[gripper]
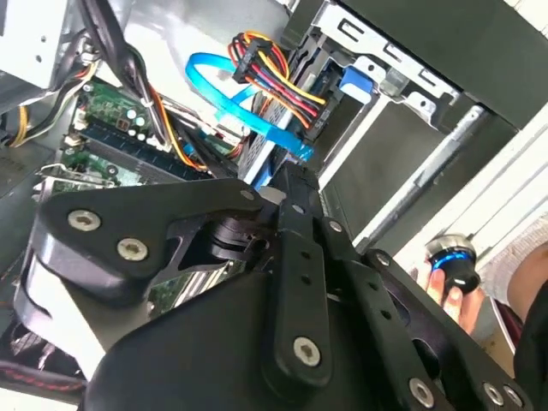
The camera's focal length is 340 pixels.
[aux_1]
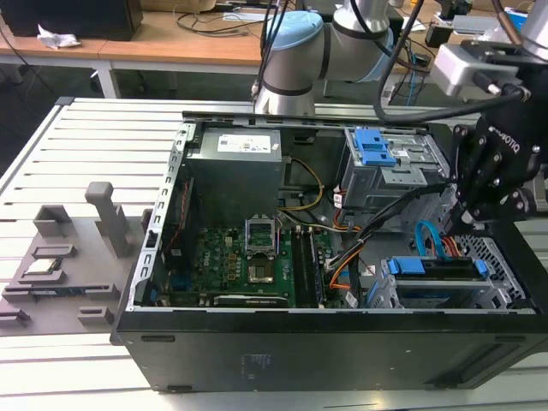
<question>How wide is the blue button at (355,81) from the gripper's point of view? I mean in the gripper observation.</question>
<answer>Roughly 1.6 cm.</answer>
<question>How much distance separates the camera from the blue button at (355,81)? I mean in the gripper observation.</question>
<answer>17.0 cm or so.</answer>
